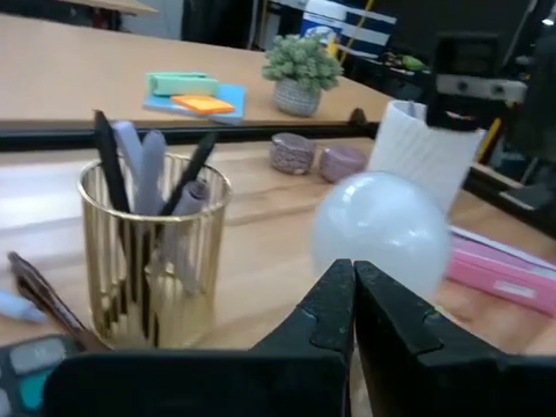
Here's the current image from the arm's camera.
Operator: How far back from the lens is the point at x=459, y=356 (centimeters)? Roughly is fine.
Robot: ~5 centimeters
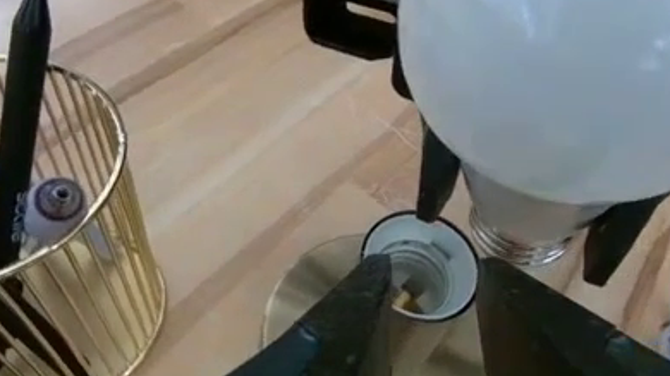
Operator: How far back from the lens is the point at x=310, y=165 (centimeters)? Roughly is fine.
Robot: ~29 centimeters
